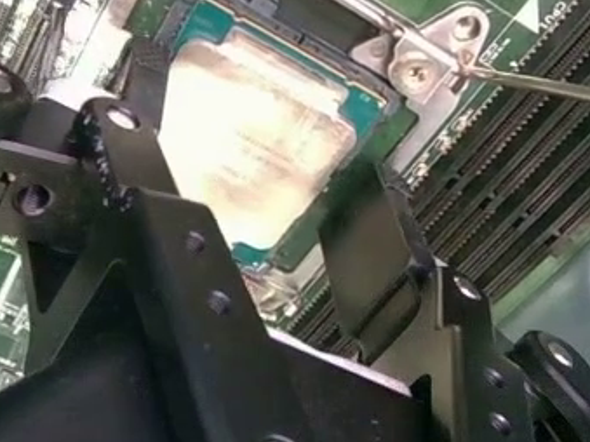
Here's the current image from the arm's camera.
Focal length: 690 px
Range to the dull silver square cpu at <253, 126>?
145 millimeters
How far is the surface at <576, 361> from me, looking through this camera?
120 millimeters
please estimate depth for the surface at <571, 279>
181 millimeters
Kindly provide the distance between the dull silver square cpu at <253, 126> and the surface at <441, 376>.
69 millimeters
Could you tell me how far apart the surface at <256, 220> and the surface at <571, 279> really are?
82 millimeters
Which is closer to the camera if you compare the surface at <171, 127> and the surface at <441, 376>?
the surface at <441, 376>
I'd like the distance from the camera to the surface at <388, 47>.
143 millimeters
